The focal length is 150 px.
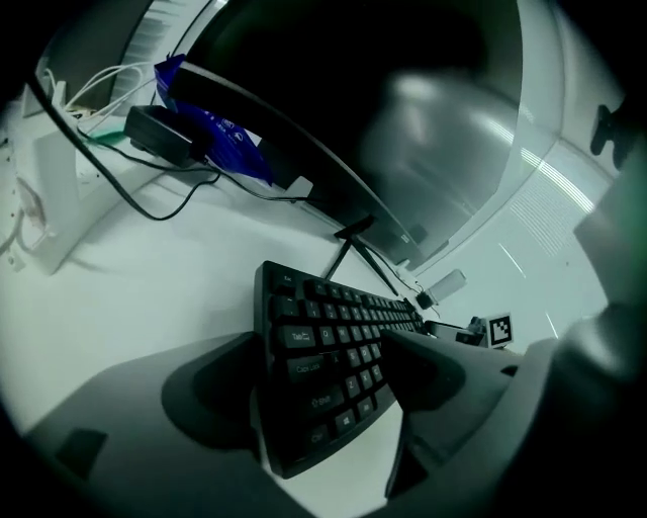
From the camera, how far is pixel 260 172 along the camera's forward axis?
17.7 cm

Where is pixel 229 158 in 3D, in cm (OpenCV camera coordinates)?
(-11.0, -11.9, 14.5)

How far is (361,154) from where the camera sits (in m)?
0.093

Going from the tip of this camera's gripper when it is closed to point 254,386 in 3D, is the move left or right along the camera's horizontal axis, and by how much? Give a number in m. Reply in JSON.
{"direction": "left", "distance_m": 0.053}

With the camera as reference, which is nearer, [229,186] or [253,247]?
[253,247]

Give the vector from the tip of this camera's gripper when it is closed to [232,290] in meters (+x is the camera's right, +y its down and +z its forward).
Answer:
(-0.084, -0.026, 0.005)

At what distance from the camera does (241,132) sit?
0.442 feet

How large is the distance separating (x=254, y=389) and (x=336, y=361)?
0.059m

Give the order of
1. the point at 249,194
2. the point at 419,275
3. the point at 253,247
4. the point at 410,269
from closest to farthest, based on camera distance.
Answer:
the point at 253,247, the point at 249,194, the point at 410,269, the point at 419,275

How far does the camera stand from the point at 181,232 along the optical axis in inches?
4.21

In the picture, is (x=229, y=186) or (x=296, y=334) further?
(x=229, y=186)

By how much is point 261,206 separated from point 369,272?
9.91 inches

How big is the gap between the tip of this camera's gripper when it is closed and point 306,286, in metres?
0.038

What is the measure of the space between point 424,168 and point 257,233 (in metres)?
0.199

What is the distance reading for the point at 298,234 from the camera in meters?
0.236

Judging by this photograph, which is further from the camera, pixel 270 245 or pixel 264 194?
pixel 264 194

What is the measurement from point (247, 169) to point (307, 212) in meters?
0.159

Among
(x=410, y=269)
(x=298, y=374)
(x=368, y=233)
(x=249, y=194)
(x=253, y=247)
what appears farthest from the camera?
(x=410, y=269)

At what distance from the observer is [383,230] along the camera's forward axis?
0.396 metres

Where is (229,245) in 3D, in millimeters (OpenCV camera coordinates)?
(-93, -13, 139)

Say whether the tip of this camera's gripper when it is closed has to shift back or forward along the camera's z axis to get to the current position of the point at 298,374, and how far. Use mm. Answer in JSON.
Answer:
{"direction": "back", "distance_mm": 35}

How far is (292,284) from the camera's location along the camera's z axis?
10.7 cm

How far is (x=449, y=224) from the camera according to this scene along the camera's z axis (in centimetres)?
29.7

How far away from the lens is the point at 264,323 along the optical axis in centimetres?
8.9

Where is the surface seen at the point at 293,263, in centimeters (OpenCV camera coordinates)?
(-3.7, 0.6, 18.9)

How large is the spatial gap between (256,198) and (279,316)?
0.192 meters

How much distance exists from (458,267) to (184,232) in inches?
42.56
